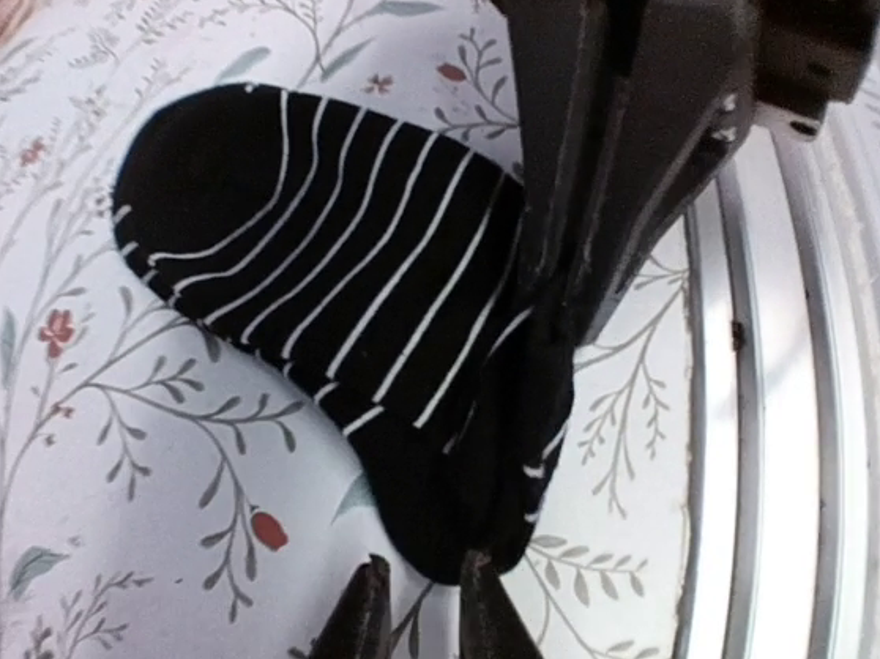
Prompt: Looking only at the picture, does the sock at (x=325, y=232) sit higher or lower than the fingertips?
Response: The sock at (x=325, y=232) is higher in the picture.

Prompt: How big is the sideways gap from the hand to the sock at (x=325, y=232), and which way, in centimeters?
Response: 2.8 centimeters left, approximately.

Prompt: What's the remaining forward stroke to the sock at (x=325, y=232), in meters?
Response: Something like 0.078 meters.

